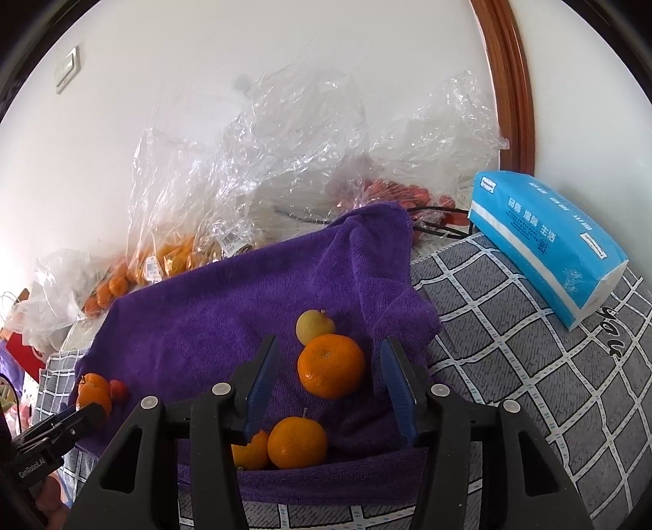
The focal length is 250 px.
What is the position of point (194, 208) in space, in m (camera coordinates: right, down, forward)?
(-0.193, -0.099, 0.308)

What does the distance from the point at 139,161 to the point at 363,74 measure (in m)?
0.345

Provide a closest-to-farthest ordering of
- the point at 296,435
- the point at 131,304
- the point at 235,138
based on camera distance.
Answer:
the point at 296,435 < the point at 131,304 < the point at 235,138

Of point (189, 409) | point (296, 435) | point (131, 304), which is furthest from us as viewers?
point (131, 304)

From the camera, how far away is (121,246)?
1.249 ft

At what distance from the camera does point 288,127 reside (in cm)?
20.0

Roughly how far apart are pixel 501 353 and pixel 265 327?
0.181m

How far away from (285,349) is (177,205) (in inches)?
10.69

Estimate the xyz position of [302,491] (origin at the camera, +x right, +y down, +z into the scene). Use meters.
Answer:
(-0.013, 0.098, 0.084)

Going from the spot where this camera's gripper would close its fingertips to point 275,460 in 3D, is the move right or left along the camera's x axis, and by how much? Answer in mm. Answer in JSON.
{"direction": "left", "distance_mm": 29}

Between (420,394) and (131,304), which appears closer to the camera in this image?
(420,394)

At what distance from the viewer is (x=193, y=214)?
1.021ft

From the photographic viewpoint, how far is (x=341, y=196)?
26.0 centimetres

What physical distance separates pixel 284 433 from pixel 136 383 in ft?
0.610

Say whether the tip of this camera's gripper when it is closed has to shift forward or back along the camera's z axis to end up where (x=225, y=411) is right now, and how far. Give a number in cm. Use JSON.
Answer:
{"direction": "back", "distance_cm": 6.3}

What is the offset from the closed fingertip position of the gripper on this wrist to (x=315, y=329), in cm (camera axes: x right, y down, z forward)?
(-1.1, -0.3, 3.4)

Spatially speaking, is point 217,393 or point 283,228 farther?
point 283,228

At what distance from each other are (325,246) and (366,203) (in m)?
0.075

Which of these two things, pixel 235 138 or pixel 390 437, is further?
pixel 235 138

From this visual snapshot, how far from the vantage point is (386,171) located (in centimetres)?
29.9

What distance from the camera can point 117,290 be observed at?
1.071 feet

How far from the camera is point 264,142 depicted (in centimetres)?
21.4

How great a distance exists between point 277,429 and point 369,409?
0.173 ft

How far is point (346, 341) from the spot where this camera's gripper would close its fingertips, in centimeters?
1.6

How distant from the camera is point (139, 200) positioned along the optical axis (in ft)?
0.923

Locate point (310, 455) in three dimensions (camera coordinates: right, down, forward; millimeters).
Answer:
(-10, 86, 100)

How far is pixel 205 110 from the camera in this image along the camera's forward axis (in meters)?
0.284
